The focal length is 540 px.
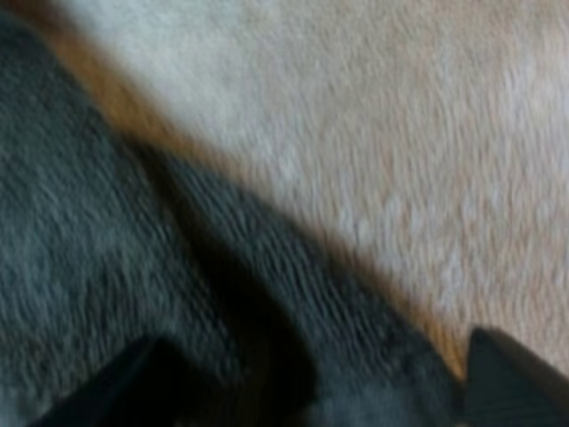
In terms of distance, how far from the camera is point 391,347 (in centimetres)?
11.5

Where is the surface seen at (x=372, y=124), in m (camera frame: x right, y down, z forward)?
(0.022, -0.026, 0.148)

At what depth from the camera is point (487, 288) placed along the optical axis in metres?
0.145

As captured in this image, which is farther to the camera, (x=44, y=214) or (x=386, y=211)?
(x=386, y=211)

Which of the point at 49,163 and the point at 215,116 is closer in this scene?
the point at 49,163

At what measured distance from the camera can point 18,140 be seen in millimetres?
112

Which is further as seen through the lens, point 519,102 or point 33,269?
point 519,102

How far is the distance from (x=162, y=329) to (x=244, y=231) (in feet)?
0.089

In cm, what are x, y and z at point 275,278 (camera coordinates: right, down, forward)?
(-0.3, 1.2, 11.7)

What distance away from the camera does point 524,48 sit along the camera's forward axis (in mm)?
154

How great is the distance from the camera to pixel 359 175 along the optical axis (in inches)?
5.73

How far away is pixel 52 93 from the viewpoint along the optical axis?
0.114 m

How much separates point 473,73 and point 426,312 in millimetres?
68

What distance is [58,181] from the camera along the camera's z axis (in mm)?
112

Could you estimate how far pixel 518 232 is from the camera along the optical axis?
0.484ft

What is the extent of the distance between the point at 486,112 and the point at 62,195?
111 millimetres

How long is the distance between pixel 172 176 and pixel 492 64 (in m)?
0.096

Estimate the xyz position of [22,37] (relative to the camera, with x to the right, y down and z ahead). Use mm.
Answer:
(-58, -40, 119)

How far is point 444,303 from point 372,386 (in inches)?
1.45

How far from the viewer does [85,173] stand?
112mm
